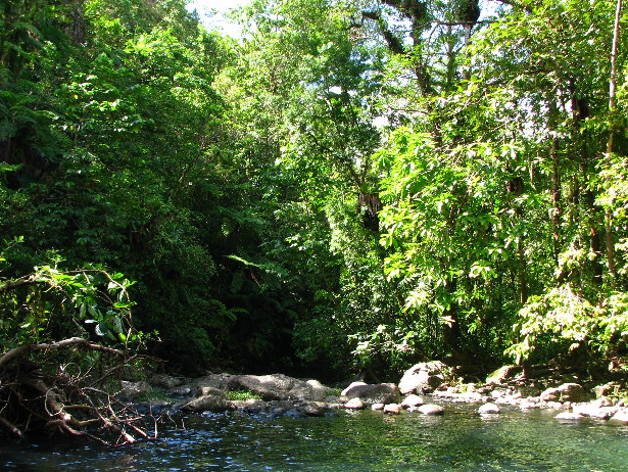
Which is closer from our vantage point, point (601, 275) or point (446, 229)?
point (446, 229)

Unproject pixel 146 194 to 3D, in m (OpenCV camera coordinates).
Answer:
(-4.27, -1.05, 15.28)

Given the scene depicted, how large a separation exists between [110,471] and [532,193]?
366 inches

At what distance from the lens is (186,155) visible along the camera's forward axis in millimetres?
19147

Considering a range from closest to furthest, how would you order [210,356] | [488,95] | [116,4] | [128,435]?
1. [128,435]
2. [488,95]
3. [210,356]
4. [116,4]

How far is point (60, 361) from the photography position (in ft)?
30.6

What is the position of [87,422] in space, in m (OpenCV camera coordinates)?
(-3.13, 2.57, 8.14)

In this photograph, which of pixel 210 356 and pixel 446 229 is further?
pixel 210 356

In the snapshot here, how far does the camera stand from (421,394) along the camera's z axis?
15.3 m

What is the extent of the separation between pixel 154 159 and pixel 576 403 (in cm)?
1285

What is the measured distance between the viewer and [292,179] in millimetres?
21517

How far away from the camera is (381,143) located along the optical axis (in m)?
19.7

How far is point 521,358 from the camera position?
15732mm

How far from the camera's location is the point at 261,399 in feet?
43.4

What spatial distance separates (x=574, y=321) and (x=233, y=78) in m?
18.8

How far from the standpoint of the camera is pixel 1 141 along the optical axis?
50.4 feet

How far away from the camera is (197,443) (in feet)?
27.8

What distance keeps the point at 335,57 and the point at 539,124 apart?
7.86m

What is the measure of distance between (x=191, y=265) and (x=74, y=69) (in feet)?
22.1

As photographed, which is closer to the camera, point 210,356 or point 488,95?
point 488,95

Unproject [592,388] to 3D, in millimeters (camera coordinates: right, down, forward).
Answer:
(6421, 3529, 14202)

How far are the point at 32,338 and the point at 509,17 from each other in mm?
11340

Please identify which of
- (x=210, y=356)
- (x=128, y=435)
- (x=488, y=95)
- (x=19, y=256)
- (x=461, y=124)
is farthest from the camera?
(x=210, y=356)
